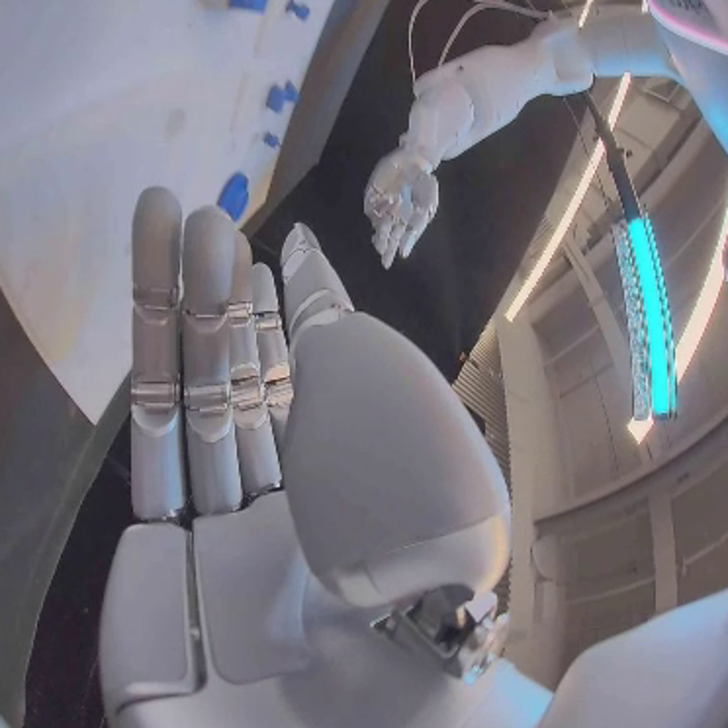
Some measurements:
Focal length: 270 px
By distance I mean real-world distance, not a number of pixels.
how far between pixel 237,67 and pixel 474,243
98.3 centimeters or so.

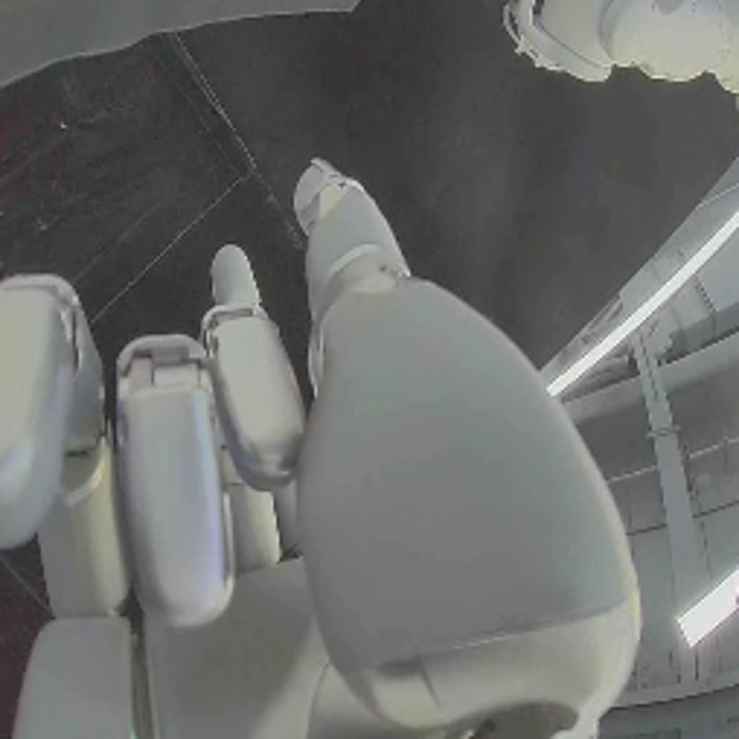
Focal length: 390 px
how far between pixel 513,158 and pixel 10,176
100.6 centimeters or so.

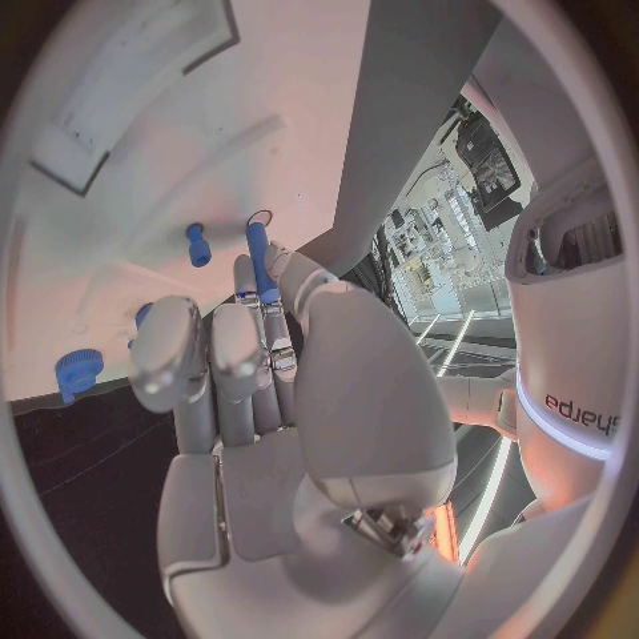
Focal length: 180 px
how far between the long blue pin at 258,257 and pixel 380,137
13.4 centimeters or so.

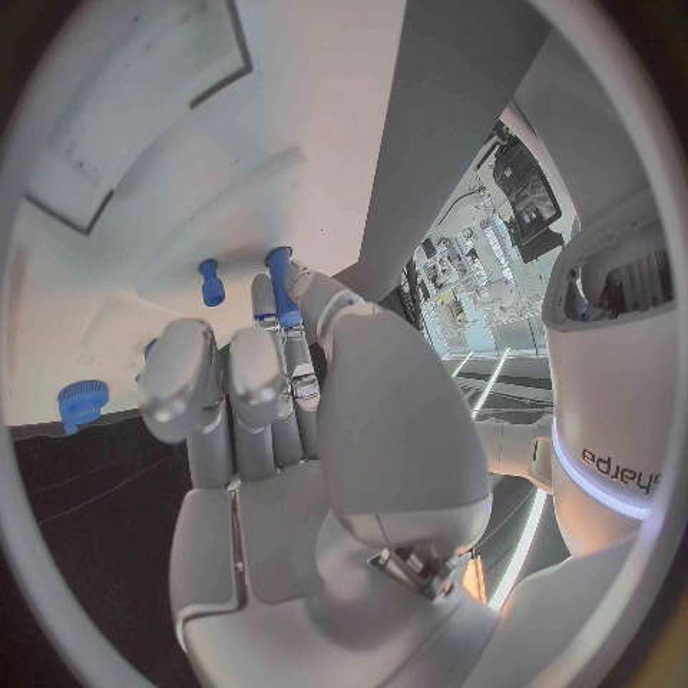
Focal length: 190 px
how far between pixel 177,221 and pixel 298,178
6.5 centimeters or so.

